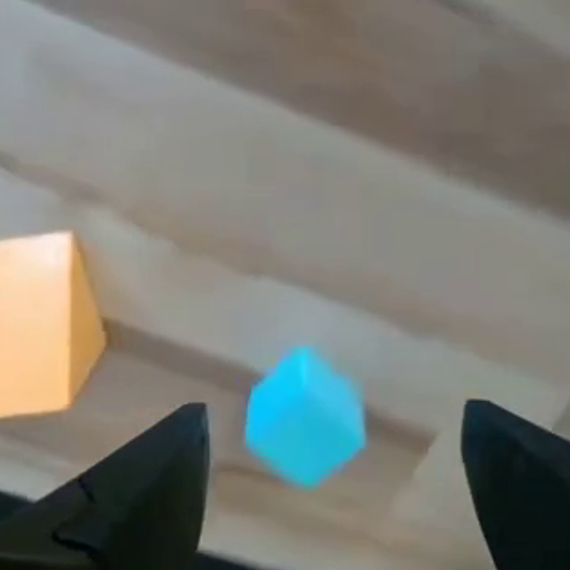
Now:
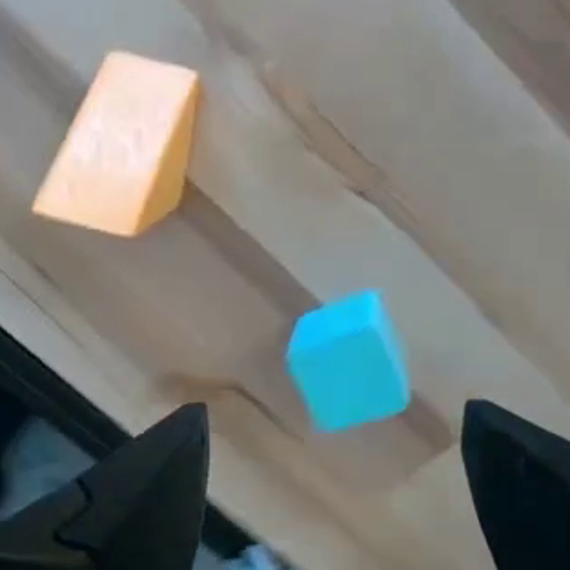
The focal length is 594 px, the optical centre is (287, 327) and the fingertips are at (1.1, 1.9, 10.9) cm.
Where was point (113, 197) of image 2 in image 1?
[41, 368]
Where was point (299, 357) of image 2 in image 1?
[259, 430]
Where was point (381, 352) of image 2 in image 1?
[324, 404]
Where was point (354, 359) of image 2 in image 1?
[307, 414]
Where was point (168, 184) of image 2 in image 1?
[86, 335]
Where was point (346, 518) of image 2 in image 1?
[369, 534]
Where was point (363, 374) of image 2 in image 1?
[318, 425]
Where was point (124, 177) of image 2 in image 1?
[43, 347]
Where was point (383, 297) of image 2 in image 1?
[313, 349]
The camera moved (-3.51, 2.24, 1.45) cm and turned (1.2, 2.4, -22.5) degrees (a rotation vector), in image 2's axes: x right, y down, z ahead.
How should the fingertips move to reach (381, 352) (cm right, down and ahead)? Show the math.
Same point in image 1: (324, 404)
Lens distortion: small
Without the rotation = (324, 404) rotated by (-1.2, -2.4, 22.5) degrees = (265, 420)
Disparity in x = 265 - 381 = -116 px
Pixels from centre = 265 - 287 = -22 px
Depth = (focal length * move right - pixels from centre * move ahead) / disparity = (594 * (-3.51) - (-22) * 1.45) / (-116) = (-2084.94 - (-31.9)) / (-116) = -2053.04 / (-116) = 17.7 cm
Right of the camera = (x - centre x) * depth / focal length = (381 - 287) * 17.7 / 594 = 2.8 cm
Down from the camera = (y - centre y) * depth / focal length = (352 - 327) * 17.7 / 594 = 0.7 cm
From the fingertips = (right, down, depth) - fingertips = (2.8, 0.7, 17.7) - (1.1, 1.9, 10.9) = (1.7, -1.2, 6.8) cm
Is that point where the fingertips would close? no
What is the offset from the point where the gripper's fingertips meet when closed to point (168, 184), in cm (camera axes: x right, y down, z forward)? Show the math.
Same point in image 1: (86, 335)
Lens distortion: small
Without the rotation = (86, 335) rotated by (-1.2, -2.4, 22.5) degrees = (69, 264)
Disparity in x = 69 - 168 = -99 px
Pixels from centre = 69 - 287 = -218 px
Depth = (focal length * move right - pixels from centre * move ahead) / disparity = (594 * (-3.51) - (-218) * 1.45) / (-99) = (-2084.94 - (-316.1)) / (-99) = -1768.84 / (-99) = 17.9 cm
Right of the camera = (x - centre x) * depth / focal length = (168 - 287) * 17.9 / 594 = -3.6 cm
Down from the camera = (y - centre y) * depth / focal length = (184 - 327) * 17.9 / 594 = -4.3 cm
From the fingertips = (right, down, depth) - fingertips = (-3.6, -4.3, 17.9) - (1.1, 1.9, 10.9) = (-4.7, -6.2, 7.0) cm
Is that point where the fingertips would close? no
